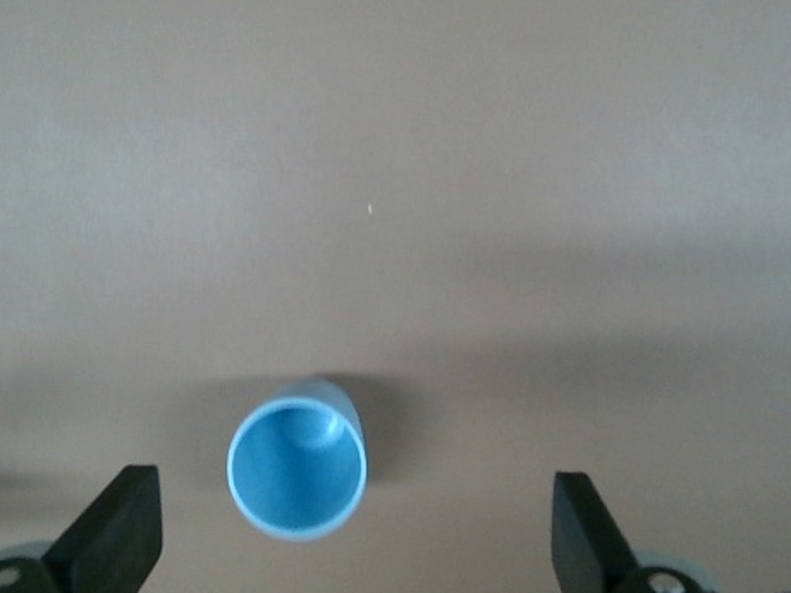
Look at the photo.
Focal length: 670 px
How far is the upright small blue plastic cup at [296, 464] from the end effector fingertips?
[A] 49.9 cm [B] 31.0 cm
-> B
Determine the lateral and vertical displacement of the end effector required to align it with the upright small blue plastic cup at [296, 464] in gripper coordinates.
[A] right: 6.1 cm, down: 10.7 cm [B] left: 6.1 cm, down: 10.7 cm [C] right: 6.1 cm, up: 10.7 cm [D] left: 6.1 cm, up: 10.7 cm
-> B
